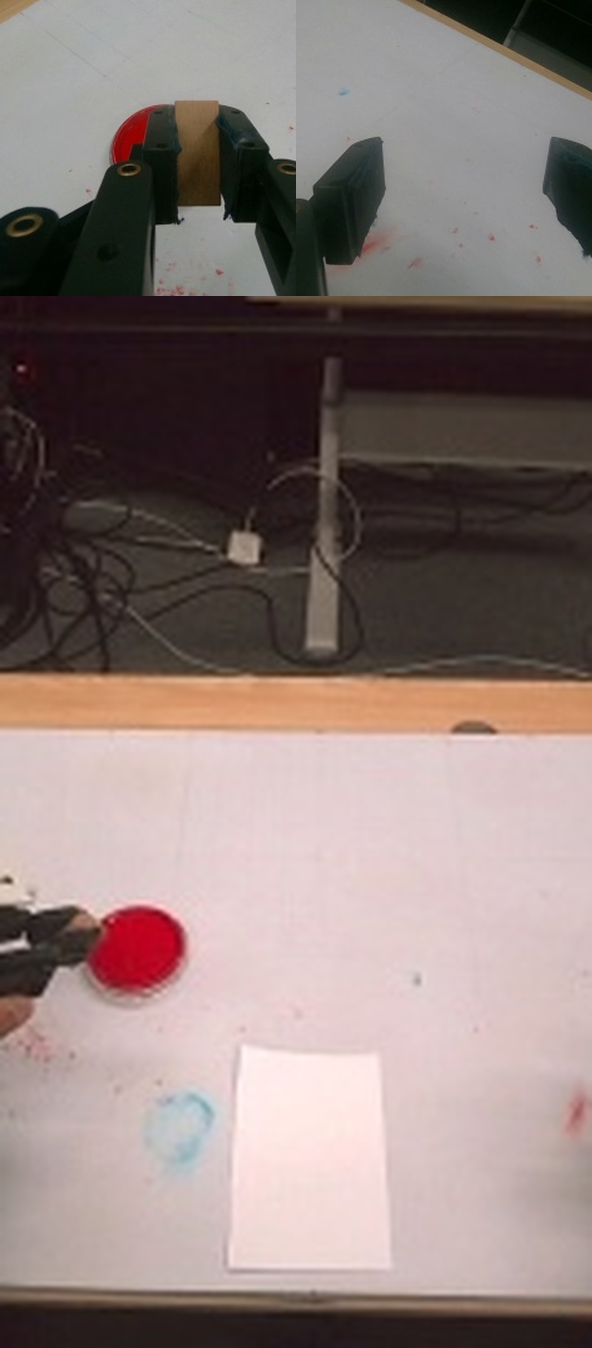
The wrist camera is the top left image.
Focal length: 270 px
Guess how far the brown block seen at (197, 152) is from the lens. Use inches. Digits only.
4.0
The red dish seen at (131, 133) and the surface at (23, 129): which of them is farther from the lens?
surface at (23, 129)
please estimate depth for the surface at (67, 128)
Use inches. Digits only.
9.6
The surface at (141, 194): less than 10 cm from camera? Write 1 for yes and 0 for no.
1
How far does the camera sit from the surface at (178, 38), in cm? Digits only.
27.4
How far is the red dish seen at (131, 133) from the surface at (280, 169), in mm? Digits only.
150
